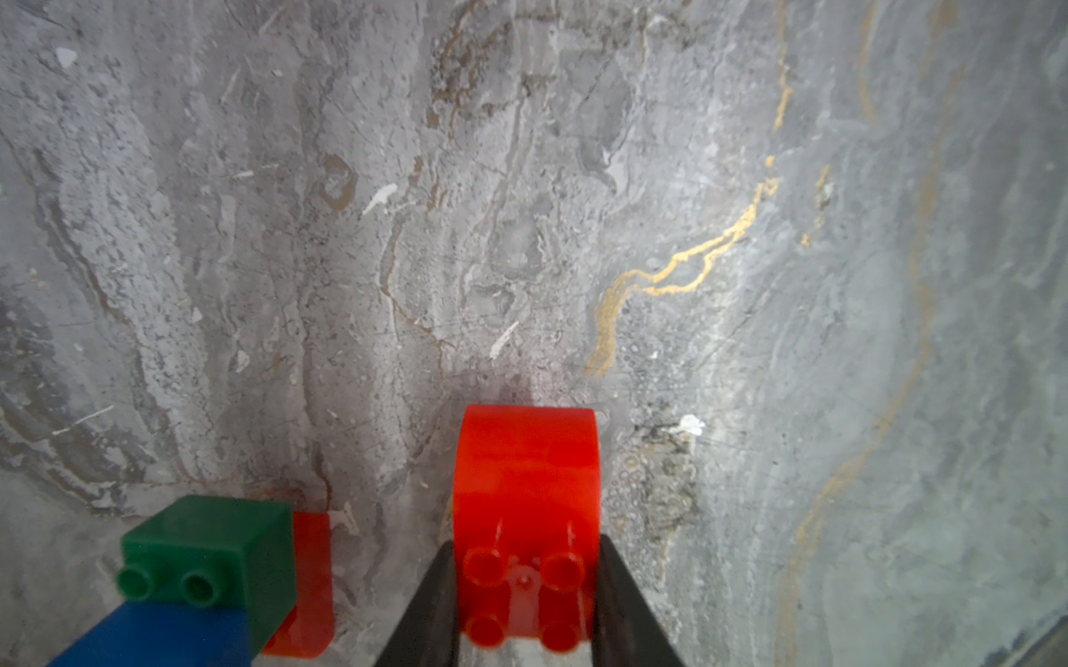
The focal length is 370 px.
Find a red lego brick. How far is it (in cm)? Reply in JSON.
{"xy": [543, 478], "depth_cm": 8.0}
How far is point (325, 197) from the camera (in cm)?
11.3
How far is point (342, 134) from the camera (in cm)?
11.0
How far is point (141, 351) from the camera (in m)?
0.123
